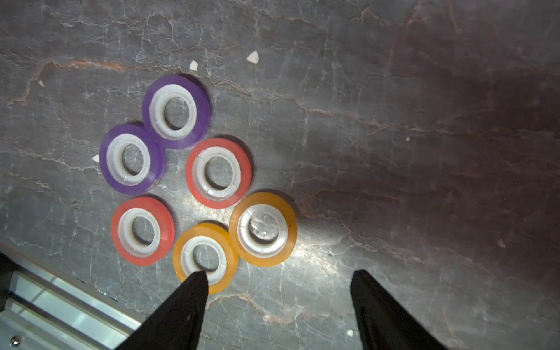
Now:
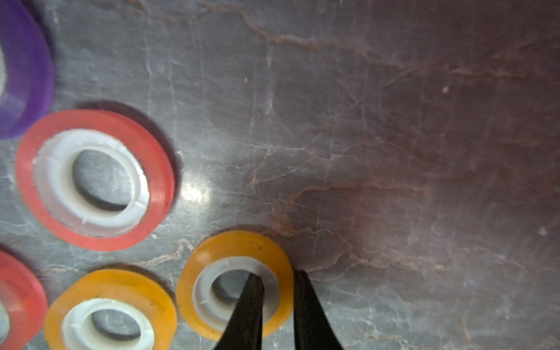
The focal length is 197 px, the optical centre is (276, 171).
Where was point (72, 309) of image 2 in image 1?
[188, 240]
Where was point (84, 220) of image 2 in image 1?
[206, 191]
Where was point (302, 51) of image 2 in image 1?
[323, 116]
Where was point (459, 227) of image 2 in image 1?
[429, 230]
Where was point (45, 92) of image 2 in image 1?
[205, 130]
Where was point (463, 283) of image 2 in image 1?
[438, 277]
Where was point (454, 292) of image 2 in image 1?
[431, 283]
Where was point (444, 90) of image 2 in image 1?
[407, 139]
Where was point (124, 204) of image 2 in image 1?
[224, 186]
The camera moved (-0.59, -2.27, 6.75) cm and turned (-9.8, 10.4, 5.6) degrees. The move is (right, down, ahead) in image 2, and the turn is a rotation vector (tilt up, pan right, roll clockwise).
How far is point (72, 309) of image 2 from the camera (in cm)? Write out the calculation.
Match in image 1: (188, 240)
Lens distortion: small, but non-square pixels can throw off triangulation
Depth by eye ~ 8.8 cm
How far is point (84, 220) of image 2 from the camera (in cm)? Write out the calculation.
Match in image 1: (206, 191)
Lens distortion: small
With the camera's turn undone = (206, 191) rotated by (9.8, -10.4, -5.6) degrees = (164, 167)
Parallax in x = 164 - 84 = 80 px
Pixels from centre = 164 - 276 = -112 px
Depth = (focal length * move right - pixels from centre * move ahead) / parallax = (197 * (-0.59) - (-112) * 6.75) / 80 = (-116.23 - (-756)) / 80 = 639.77 / 80 = 8.0 cm
